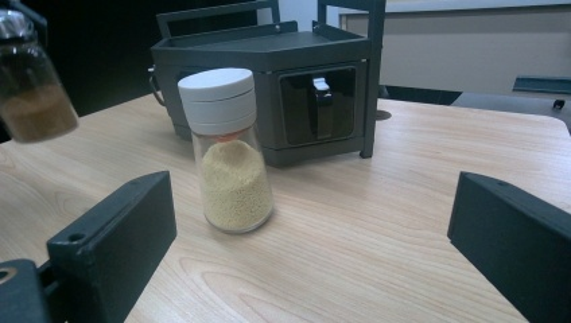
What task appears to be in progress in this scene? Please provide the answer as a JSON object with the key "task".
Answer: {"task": "handling seasoning containers near a dark rack"}
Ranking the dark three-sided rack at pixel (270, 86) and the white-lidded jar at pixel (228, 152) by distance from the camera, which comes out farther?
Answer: the dark three-sided rack
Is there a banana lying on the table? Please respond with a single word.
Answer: No
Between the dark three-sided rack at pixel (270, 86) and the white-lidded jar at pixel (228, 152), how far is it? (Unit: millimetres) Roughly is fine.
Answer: 117 mm
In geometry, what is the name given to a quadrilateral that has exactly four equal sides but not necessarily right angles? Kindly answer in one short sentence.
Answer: Such a quadrilateral is called a rhombus.
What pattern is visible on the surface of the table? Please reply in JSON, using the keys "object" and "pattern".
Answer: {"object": "table", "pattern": "wood grain"}
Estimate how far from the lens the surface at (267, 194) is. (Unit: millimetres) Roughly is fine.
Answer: 297 mm
